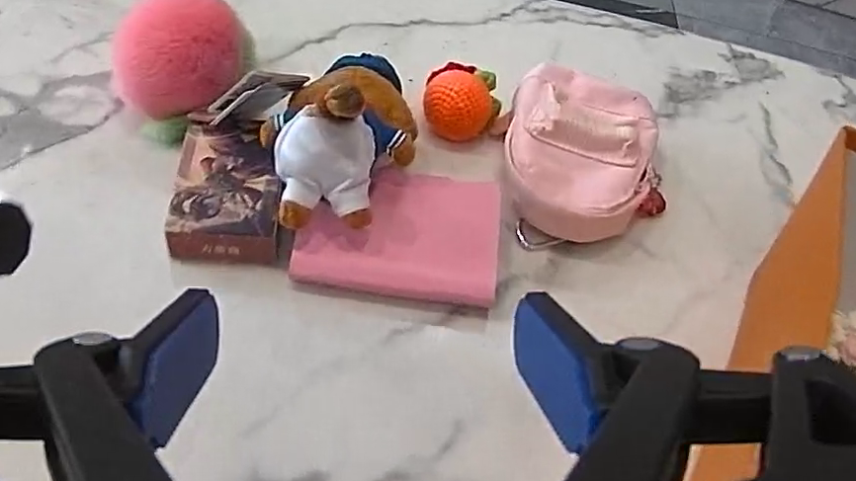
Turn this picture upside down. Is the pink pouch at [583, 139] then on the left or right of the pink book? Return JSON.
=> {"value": "left"}
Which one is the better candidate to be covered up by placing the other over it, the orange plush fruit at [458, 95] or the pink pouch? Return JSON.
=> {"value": "the orange plush fruit"}
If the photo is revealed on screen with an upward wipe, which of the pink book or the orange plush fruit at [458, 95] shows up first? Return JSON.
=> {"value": "the pink book"}
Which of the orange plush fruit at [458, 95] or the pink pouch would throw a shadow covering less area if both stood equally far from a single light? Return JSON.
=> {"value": "the orange plush fruit"}
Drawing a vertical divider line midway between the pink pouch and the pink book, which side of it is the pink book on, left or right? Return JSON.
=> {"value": "left"}
